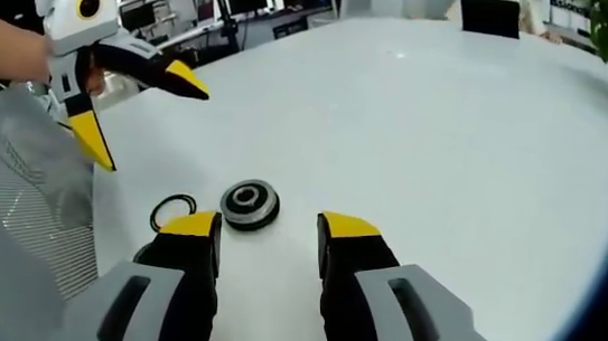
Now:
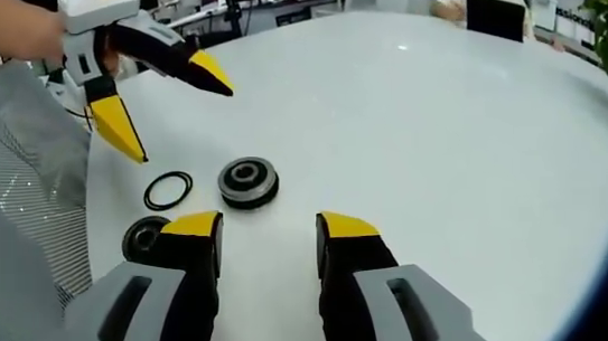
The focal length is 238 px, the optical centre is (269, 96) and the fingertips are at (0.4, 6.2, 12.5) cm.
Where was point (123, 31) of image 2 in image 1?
[106, 50]
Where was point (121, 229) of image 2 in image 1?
[130, 252]
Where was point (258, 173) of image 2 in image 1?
[258, 196]
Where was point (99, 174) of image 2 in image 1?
[105, 196]
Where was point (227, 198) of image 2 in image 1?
[230, 221]
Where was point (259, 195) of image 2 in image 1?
[260, 217]
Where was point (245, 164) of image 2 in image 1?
[246, 188]
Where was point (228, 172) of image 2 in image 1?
[230, 196]
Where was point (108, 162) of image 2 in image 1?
[112, 184]
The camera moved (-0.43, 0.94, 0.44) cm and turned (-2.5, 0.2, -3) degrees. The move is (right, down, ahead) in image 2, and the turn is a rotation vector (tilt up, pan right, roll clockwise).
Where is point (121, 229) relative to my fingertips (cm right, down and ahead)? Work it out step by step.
Same point in image 1: (130, 252)
Lens distortion: too large to triangulate
Depth by eye ≈ 13.8 cm
Right of the camera ≈ -11.6 cm
Down from the camera ≈ 10.5 cm
Offset = (right, down, depth) − fingertips = (-11.6, 10.5, 13.8) − (0.4, 6.2, 12.5) = (-12.0, 4.3, 1.3) cm
Between the fingers? no
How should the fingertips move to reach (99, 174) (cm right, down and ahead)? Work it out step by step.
Same point in image 1: (105, 196)
Lens distortion: too large to triangulate
Depth by eye ≈ 20.2 cm
Right of the camera ≈ -18.8 cm
Down from the camera ≈ 8.7 cm
Offset = (right, down, depth) − fingertips = (-18.8, 8.7, 20.2) − (0.4, 6.2, 12.5) = (-19.2, 2.5, 7.7) cm
Between the fingers? no
